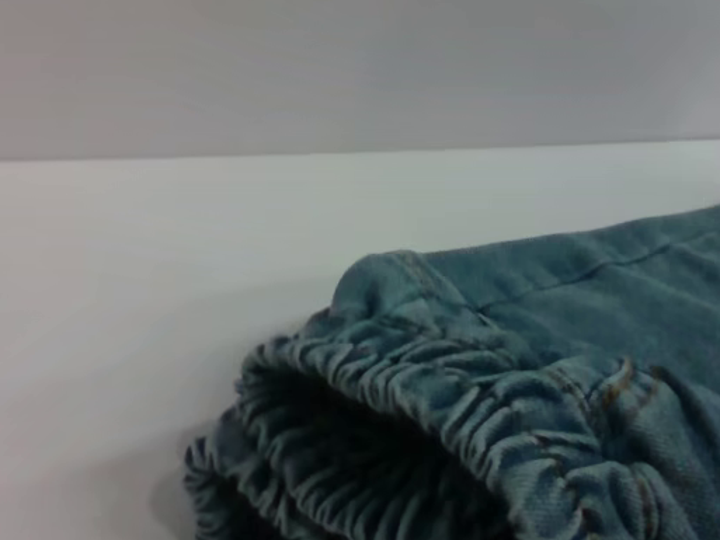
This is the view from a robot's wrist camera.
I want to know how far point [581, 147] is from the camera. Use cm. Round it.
about 56 centimetres
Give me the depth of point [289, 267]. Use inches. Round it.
about 13 inches
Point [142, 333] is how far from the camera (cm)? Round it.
about 28 centimetres
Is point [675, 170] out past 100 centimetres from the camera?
no
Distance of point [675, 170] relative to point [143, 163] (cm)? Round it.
about 37 centimetres
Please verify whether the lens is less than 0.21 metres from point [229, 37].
no
